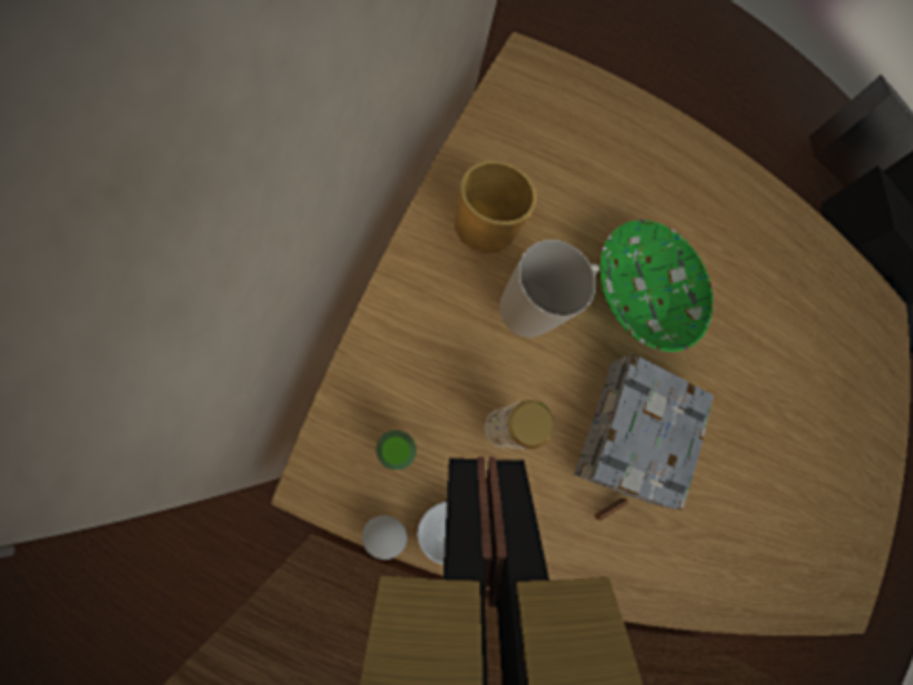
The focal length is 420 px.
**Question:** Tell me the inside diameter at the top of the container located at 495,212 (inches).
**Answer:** Roughly 3.8 inches.

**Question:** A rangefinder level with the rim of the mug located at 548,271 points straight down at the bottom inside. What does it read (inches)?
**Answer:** Roughly 4.8 inches.

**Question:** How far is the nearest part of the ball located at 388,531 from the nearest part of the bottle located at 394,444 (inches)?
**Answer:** Roughly 2.5 inches.

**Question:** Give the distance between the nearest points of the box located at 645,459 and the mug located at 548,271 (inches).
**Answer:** Roughly 4.1 inches.

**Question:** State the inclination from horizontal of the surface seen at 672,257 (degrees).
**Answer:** Roughly 44 deg.

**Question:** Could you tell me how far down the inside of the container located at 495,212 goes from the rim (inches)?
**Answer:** Roughly 3.6 inches.

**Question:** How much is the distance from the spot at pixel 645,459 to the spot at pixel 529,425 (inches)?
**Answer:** Roughly 8.1 inches.

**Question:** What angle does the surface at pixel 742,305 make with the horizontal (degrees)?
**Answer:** Roughly 0 deg.

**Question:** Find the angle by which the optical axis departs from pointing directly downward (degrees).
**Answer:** Roughly 15 deg.

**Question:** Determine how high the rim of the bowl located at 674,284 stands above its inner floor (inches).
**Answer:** Roughly 2.1 inches.

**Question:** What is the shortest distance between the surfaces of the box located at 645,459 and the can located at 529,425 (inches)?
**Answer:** Roughly 3.8 inches.

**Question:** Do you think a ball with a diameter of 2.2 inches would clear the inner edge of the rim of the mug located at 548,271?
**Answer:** Yes.

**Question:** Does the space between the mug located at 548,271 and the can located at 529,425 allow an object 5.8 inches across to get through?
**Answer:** No.

